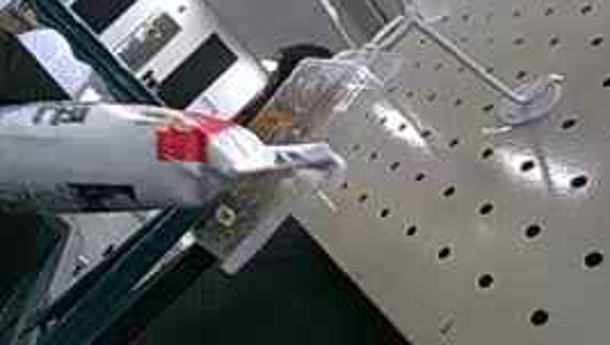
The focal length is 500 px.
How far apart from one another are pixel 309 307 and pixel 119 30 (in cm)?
578.9

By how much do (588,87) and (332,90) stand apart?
0.437 feet

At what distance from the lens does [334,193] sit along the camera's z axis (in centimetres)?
34.7

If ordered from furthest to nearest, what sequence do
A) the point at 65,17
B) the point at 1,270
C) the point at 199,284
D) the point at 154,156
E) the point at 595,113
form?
the point at 199,284
the point at 595,113
the point at 65,17
the point at 1,270
the point at 154,156

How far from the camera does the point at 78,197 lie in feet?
0.326

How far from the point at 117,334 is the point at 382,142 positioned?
1.173 feet

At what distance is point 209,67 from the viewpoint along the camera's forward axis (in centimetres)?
582.9

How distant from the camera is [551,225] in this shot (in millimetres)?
208

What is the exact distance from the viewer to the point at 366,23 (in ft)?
14.133

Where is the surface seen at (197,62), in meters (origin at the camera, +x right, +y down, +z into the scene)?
(-1.290, -1.311, 5.789)

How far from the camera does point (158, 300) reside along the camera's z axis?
1.743 ft

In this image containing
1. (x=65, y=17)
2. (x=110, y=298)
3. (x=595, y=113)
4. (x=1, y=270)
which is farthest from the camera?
(x=595, y=113)

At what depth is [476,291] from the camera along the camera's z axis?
0.688ft

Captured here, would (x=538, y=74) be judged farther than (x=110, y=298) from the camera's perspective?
Yes

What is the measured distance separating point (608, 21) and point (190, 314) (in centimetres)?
40.3

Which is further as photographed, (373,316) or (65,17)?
(373,316)

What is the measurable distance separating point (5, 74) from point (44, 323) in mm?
147

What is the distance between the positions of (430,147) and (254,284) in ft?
0.691

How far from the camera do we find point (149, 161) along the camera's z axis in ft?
0.309

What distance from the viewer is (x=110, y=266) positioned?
0.218m

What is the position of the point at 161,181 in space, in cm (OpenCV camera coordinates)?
(-2.8, 0.2, 9.5)

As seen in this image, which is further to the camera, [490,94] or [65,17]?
[490,94]

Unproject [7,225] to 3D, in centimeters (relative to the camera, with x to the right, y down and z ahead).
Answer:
(-7.8, 1.4, 12.6)
